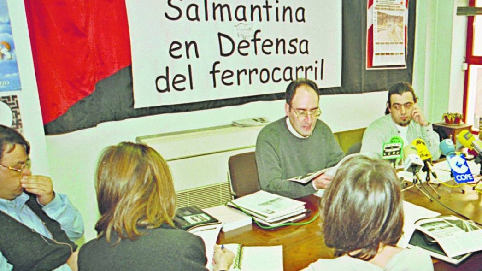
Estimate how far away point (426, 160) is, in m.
2.492
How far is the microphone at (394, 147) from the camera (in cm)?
246.3
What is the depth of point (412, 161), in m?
2.467
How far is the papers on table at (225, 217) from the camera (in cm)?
204.7
